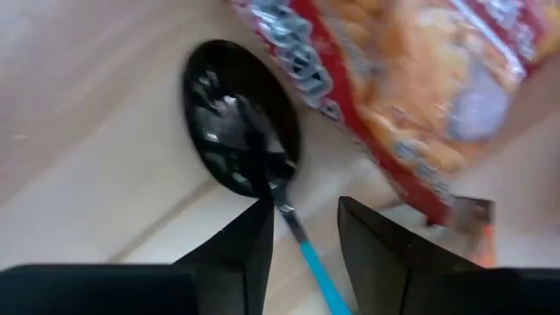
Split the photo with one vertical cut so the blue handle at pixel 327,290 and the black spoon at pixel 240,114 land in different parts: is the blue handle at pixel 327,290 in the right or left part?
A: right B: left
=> A
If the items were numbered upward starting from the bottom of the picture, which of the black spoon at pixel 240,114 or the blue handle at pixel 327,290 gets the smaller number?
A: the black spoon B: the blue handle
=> B
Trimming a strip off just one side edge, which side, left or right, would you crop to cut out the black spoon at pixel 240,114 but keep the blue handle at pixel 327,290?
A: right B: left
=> B
